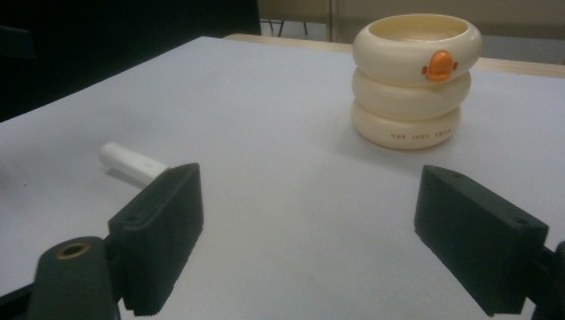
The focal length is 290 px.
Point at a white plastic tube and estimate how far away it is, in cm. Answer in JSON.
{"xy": [141, 168], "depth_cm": 27.5}
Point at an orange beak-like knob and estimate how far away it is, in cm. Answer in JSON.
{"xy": [441, 63], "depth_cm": 21.2}
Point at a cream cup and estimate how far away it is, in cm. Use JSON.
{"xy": [416, 50], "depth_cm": 21.8}
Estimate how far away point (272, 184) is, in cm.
26.4
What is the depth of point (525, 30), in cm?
129.6
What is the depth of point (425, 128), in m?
0.26
